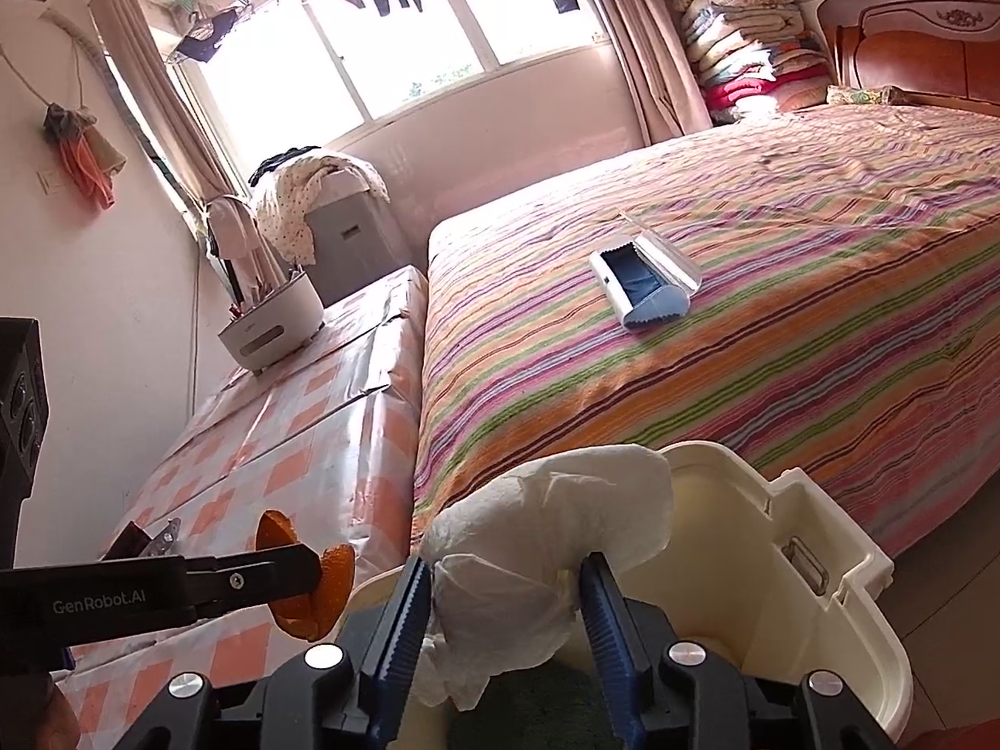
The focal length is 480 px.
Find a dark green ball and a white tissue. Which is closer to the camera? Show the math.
Dark green ball: at (537, 749), depth: about 22.8 cm
White tissue: at (503, 553), depth: about 12.0 cm
Depths: 12.0 < 22.8
Closer to the camera: white tissue
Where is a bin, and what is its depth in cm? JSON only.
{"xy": [765, 571], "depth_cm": 19.5}
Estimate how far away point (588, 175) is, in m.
1.099
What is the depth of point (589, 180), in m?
1.008
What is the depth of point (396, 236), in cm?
214.8
